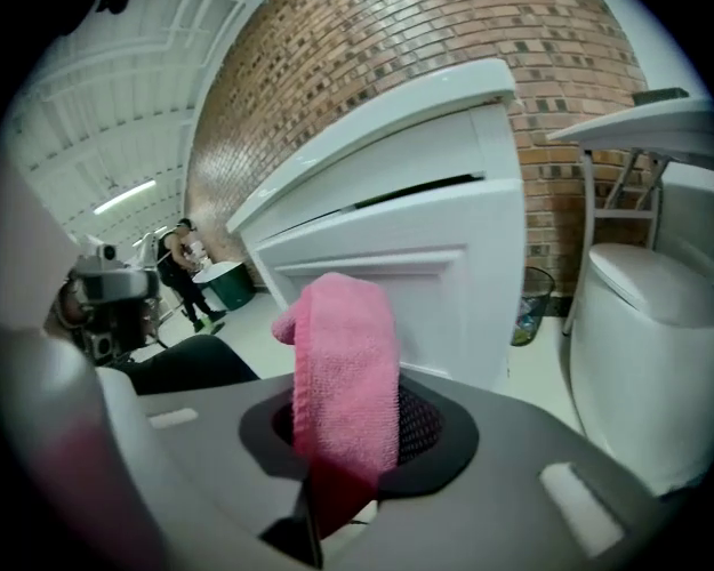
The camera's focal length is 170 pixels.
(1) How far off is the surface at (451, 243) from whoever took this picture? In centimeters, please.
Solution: 8.8 cm
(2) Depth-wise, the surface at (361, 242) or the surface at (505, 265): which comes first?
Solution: the surface at (505, 265)
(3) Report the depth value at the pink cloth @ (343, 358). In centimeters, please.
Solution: 7.4 cm
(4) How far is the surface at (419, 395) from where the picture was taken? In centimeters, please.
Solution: 6.9 cm
